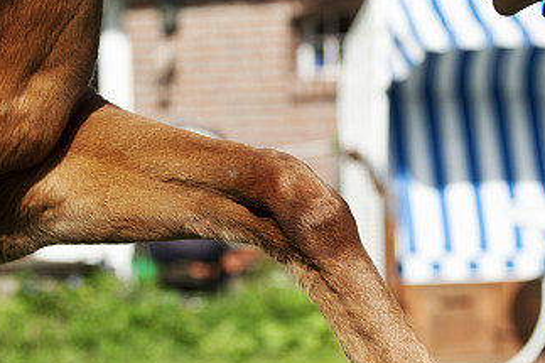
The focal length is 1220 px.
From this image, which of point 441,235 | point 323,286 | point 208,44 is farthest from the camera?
point 208,44

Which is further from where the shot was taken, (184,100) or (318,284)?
(184,100)

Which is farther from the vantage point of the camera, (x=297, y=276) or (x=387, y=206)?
(x=387, y=206)

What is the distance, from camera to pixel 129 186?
247 centimetres

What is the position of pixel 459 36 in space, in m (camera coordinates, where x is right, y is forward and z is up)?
(1.25, 8.19, 0.97)

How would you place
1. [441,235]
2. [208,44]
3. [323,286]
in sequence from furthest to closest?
[208,44]
[441,235]
[323,286]

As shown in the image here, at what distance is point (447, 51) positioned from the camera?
8279 millimetres

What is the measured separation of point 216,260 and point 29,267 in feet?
6.50

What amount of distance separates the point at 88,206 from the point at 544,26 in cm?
637

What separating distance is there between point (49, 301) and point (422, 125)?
132 inches

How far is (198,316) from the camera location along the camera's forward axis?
9.59 meters

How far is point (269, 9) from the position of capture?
13245 millimetres

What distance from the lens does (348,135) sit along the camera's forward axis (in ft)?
35.3

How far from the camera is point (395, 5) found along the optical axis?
858cm

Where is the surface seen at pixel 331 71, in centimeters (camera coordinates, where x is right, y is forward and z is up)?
(65, 1344, 120)

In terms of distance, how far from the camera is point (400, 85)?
8823mm

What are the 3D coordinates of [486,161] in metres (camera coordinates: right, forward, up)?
(1.54, 8.77, 0.14)

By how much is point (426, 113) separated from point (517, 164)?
751mm

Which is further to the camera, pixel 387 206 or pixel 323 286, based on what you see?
pixel 387 206

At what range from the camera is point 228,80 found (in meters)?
13.3

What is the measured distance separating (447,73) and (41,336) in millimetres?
3553

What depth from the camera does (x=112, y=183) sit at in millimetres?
2478

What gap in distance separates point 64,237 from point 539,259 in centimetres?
618
